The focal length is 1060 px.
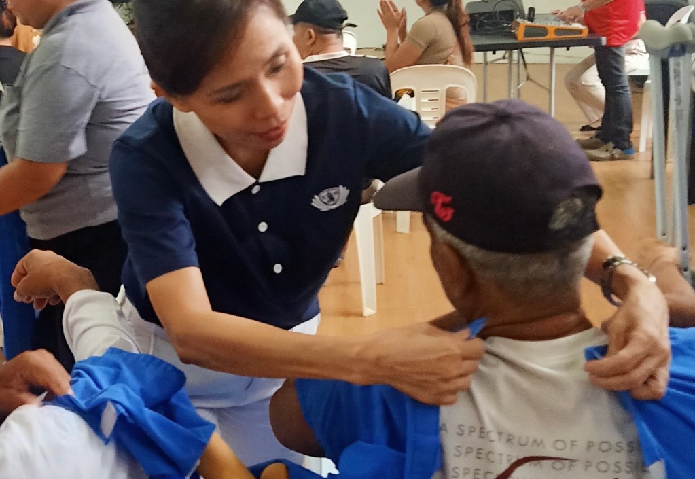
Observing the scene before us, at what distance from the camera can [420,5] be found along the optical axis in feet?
19.5

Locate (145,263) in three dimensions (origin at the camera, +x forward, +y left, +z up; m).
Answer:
(1.47, 0.29, -0.03)

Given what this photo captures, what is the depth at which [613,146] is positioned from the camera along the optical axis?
6849mm

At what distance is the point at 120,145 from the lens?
5.08 feet

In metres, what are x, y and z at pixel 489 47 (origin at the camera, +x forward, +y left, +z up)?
(7.13, -0.89, 1.24)

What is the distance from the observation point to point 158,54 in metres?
1.41

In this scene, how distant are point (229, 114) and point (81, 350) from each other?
384mm

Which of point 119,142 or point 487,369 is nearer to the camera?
point 487,369

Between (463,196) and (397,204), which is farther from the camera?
(397,204)

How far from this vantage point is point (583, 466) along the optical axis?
117 cm

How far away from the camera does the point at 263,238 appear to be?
1.60m

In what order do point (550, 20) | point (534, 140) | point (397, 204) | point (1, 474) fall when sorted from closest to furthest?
point (1, 474)
point (534, 140)
point (397, 204)
point (550, 20)

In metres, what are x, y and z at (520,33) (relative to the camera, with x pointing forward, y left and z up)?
(7.24, -1.10, 1.35)

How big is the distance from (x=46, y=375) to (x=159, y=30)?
19.6 inches

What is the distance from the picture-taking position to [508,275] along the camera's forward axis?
1.16m

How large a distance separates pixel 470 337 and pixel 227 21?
0.53 m

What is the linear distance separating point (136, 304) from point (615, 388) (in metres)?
0.85

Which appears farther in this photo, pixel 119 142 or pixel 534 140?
pixel 119 142

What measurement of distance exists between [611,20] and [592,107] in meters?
0.68

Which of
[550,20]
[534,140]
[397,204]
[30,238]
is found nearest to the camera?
[534,140]

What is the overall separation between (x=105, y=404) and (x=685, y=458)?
61cm

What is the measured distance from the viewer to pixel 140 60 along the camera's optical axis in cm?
230

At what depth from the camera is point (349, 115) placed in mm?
1614
